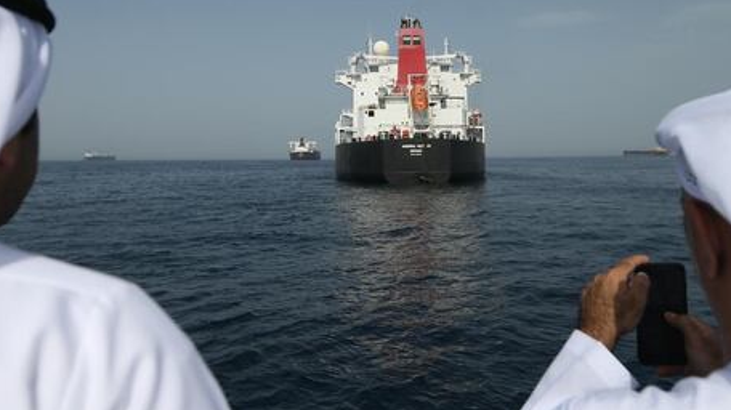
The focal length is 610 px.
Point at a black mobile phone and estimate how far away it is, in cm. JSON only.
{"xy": [658, 305], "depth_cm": 83.1}
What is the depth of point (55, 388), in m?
0.707
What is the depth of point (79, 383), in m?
0.709
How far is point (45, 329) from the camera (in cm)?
70.9
